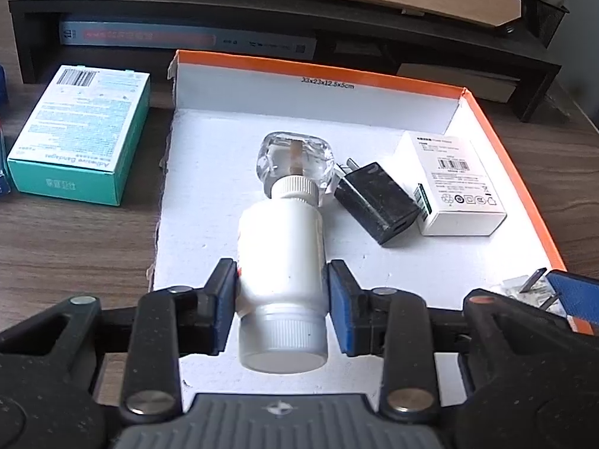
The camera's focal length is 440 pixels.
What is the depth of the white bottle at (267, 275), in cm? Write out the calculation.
True size ≈ 2.6 cm
Edges: (238, 277), (321, 272)
Apparent size = sqrt((321 - 238)^2 + (277 - 272)^2) = 83 px
Distance = focal length * true size / apparent size = 440 * 2.6 / 83 = 13.8 cm
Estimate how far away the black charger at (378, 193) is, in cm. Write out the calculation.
True size ≈ 3.5 cm
Edges: (353, 217), (393, 179)
Apparent size = sqrt((393 - 353)^2 + (217 - 179)^2) = 55 px
Distance = focal length * true size / apparent size = 440 * 3.5 / 55 = 28.0 cm
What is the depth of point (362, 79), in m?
0.31
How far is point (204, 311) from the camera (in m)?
0.10
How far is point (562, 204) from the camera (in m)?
0.33
